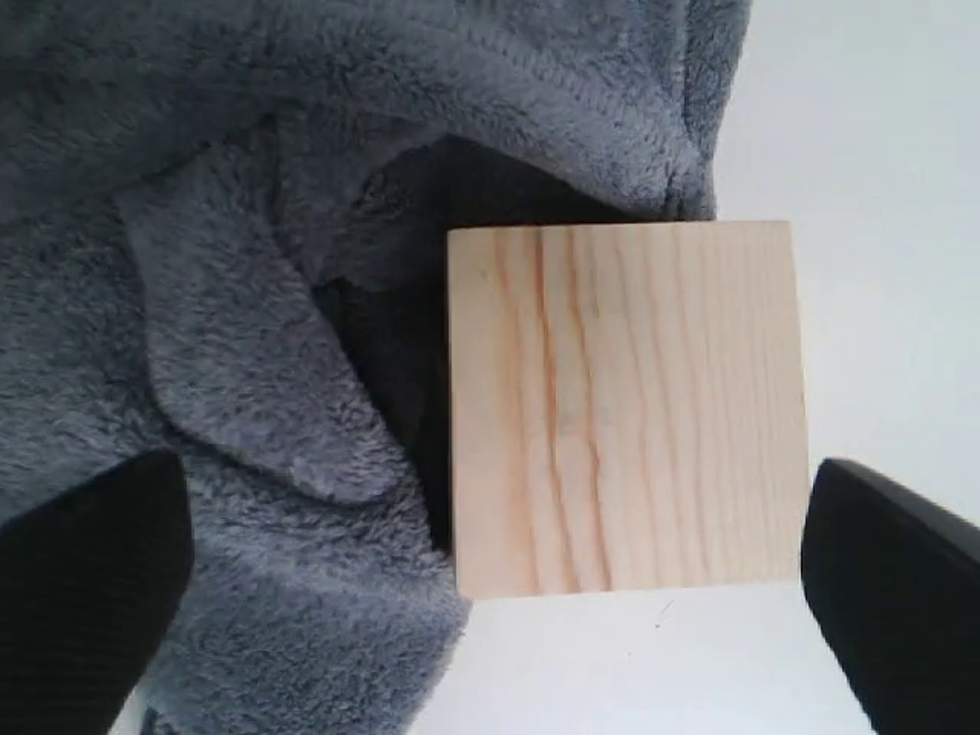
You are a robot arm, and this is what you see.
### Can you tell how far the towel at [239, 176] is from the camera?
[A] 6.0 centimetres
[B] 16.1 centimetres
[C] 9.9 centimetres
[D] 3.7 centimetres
[B] 16.1 centimetres

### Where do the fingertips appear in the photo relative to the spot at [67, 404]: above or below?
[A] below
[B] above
[A] below

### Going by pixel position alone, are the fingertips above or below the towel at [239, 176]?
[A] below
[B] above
[A] below

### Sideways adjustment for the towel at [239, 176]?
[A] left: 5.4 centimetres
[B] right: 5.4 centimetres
[A] left: 5.4 centimetres

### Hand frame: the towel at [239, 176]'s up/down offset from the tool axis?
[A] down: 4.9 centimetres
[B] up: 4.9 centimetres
[B] up: 4.9 centimetres

